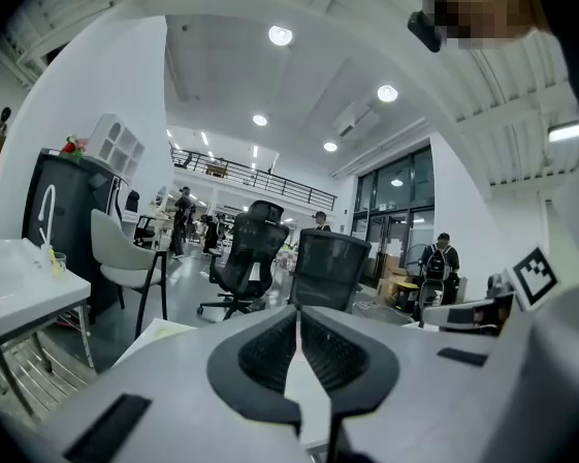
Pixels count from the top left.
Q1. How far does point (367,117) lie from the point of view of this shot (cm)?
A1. 393 centimeters.

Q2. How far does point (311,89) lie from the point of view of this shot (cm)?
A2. 407 centimeters.

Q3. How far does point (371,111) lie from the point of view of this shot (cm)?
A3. 367 centimeters.

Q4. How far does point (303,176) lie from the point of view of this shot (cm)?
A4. 698 centimeters.

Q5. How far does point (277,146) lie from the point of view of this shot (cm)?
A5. 668 centimeters.

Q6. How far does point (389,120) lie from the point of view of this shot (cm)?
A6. 398 centimeters.

